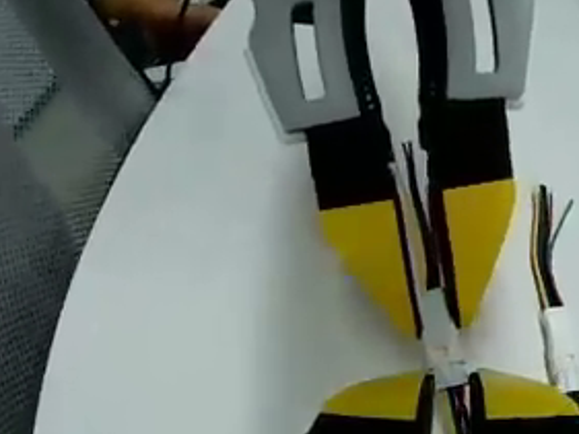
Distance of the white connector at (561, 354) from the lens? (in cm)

I'd estimate 12.5 cm.

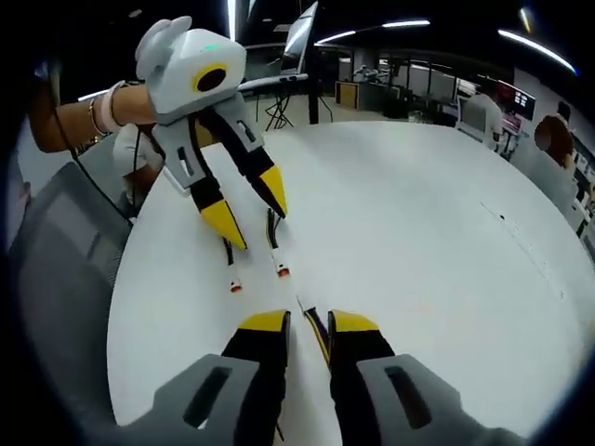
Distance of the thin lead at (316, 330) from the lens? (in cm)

I'd estimate 12.9 cm.

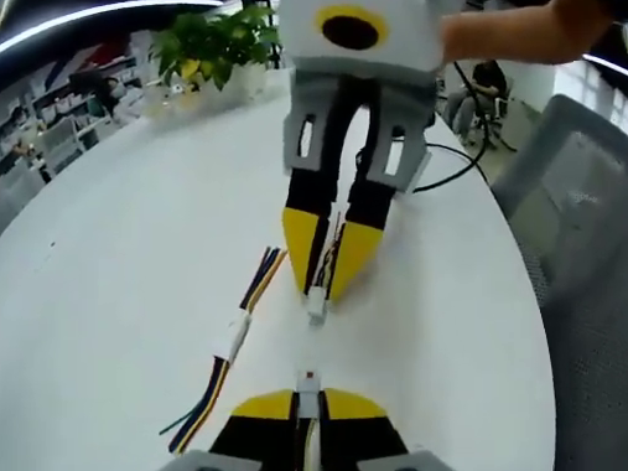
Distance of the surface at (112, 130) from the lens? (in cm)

I'd estimate 243.7 cm.

